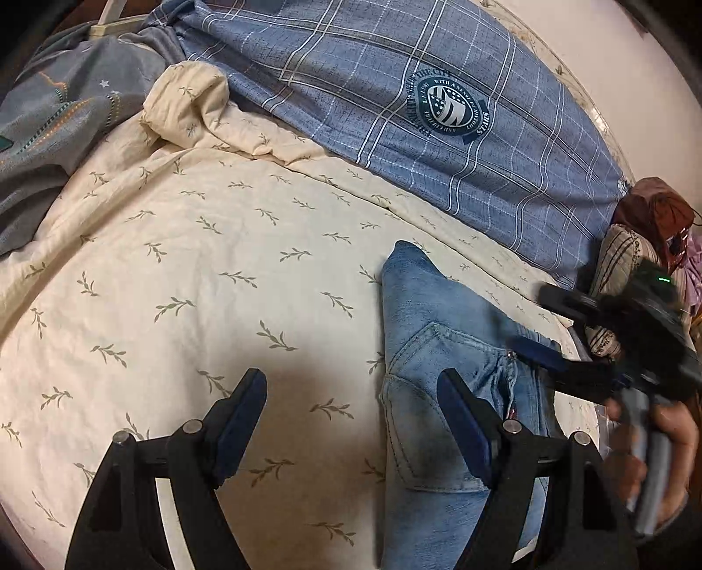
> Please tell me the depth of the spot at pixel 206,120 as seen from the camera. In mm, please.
around 225 mm
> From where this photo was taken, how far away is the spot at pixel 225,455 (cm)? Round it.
around 7 cm
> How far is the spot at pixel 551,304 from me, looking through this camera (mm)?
around 148 mm
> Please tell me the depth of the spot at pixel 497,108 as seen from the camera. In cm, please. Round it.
around 33 cm
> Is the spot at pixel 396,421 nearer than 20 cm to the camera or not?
yes
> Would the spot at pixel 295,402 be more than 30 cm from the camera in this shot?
no
